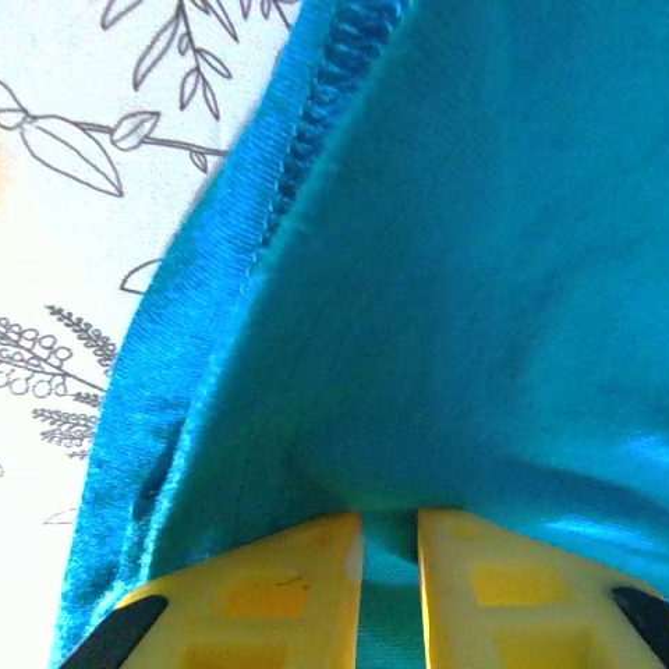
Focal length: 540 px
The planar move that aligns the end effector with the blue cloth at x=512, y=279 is two centimetres right and four centimetres up.
